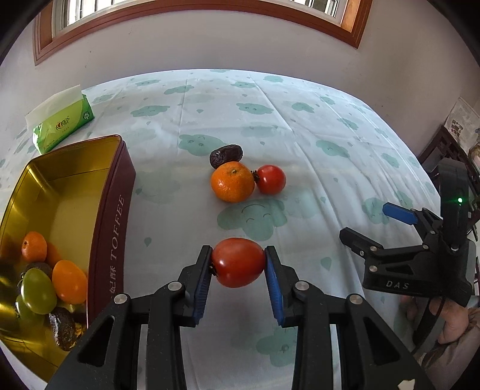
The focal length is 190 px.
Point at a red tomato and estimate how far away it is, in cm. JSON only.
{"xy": [237, 259], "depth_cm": 10.1}
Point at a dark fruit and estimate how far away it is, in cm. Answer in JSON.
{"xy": [227, 153], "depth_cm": 18.2}
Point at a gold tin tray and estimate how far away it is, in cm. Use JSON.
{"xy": [97, 175], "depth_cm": 17.7}
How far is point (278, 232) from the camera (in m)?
0.17
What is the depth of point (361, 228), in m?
0.18
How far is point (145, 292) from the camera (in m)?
0.12
